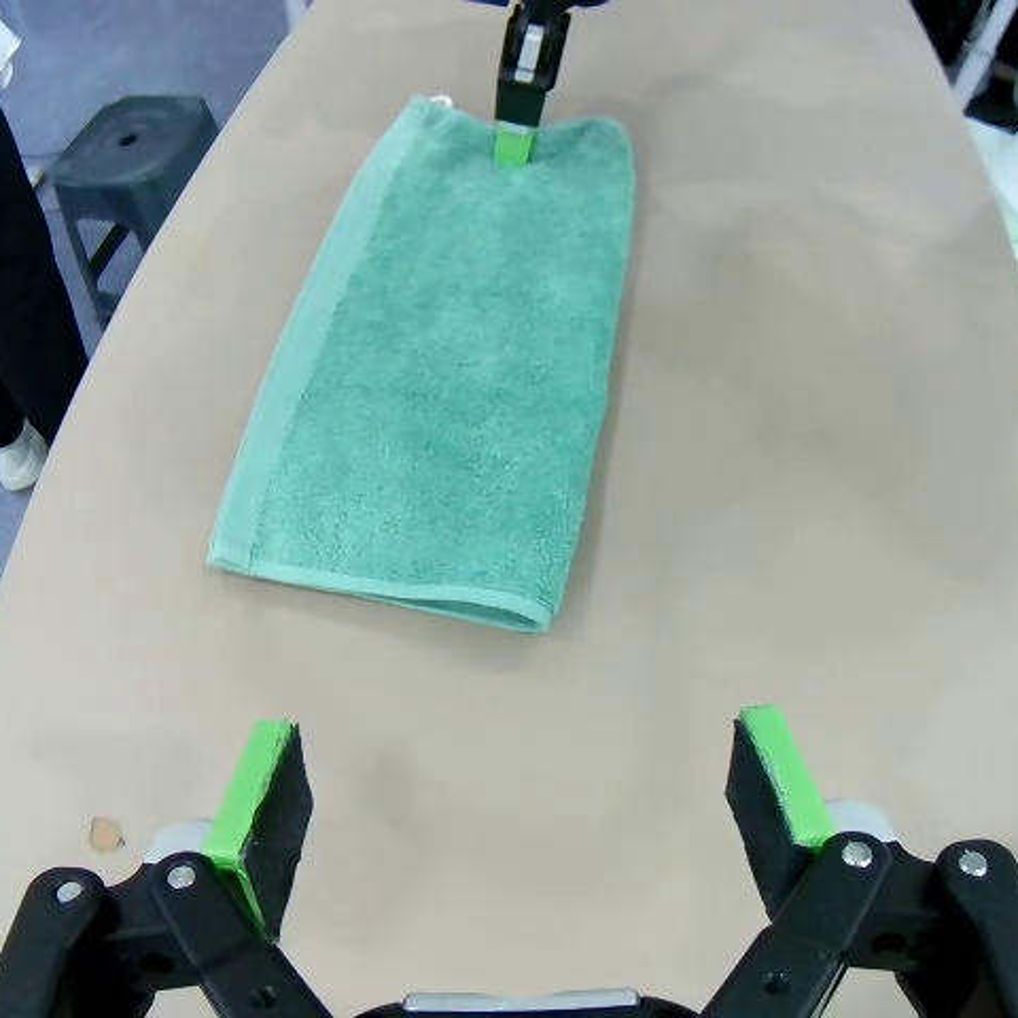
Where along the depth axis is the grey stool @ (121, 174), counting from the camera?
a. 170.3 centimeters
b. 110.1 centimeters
b.
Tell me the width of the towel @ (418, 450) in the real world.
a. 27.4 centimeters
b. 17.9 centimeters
b.
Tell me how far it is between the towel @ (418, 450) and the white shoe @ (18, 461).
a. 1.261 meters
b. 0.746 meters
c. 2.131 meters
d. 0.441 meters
a.
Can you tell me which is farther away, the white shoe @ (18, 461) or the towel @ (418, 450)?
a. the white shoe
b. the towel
a.
